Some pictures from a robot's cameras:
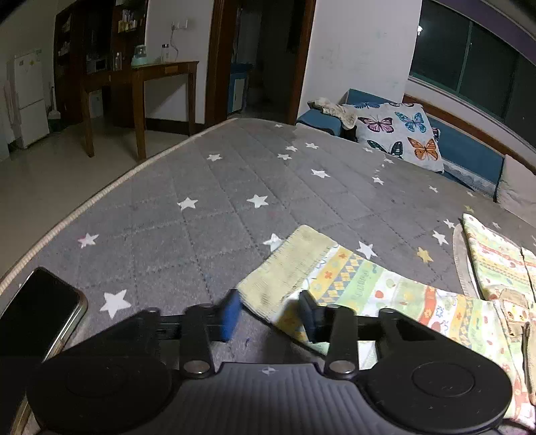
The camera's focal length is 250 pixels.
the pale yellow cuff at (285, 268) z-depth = 0.20 metres
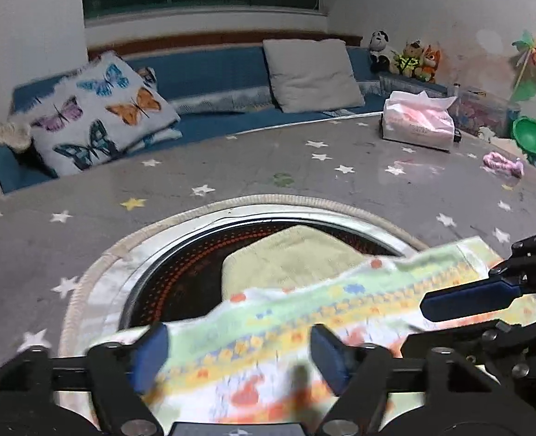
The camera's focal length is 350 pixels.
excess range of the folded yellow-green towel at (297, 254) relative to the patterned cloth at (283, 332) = 0.08 metres
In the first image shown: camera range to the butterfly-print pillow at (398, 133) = 1.26 metres
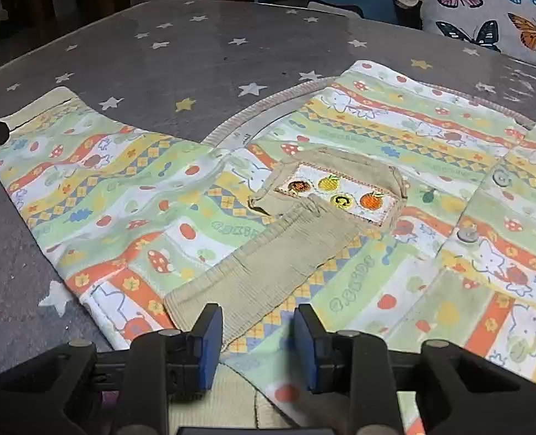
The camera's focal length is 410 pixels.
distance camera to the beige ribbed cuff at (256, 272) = 0.19 metres
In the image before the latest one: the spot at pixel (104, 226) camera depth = 0.31 metres
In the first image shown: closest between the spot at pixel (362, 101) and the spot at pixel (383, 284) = The spot at pixel (383, 284)
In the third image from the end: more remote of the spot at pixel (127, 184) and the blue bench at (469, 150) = The blue bench at (469, 150)
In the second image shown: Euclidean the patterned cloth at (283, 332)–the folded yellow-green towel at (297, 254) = 0.09 metres
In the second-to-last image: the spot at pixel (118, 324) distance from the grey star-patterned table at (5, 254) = 0.17 metres
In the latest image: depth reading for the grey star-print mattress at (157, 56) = 0.43 metres
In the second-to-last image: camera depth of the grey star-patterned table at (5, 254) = 0.26 metres
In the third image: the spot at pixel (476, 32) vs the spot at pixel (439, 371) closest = The spot at pixel (439, 371)
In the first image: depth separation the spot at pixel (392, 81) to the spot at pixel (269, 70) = 1.58 metres
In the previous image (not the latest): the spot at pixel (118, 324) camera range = 0.21 metres
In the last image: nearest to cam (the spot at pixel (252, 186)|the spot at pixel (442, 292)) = The spot at pixel (442, 292)
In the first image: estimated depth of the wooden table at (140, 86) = 1.33 metres
